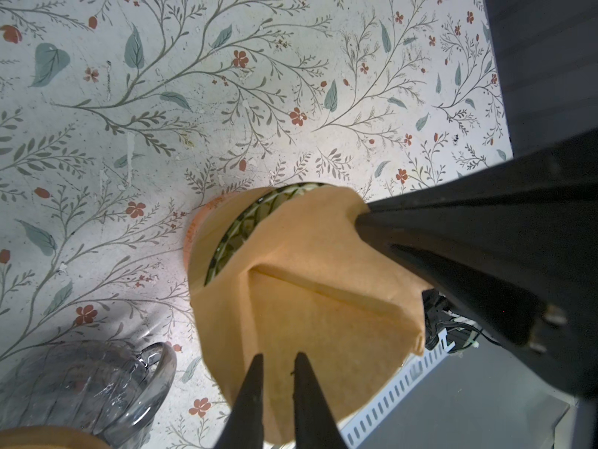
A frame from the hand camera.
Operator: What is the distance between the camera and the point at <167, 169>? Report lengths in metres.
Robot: 0.213
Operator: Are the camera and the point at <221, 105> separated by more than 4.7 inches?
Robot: yes
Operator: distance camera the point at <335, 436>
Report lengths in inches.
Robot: 2.4
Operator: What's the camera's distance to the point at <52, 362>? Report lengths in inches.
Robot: 6.2
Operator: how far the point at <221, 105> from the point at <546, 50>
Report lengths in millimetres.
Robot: 535
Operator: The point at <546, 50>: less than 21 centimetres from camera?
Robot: no
